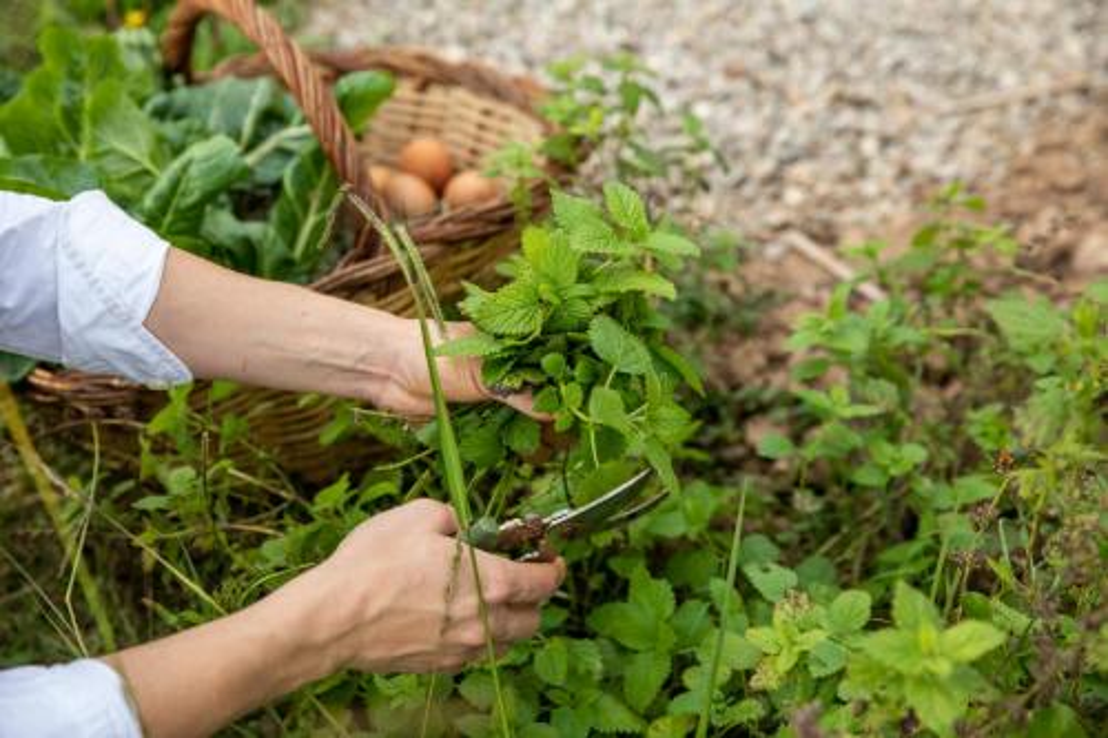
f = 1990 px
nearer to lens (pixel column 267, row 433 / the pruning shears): pruning shears
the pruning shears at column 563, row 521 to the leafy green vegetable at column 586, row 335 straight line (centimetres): 11
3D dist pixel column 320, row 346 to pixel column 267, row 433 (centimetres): 27
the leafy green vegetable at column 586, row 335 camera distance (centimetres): 119
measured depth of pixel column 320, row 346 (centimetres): 128
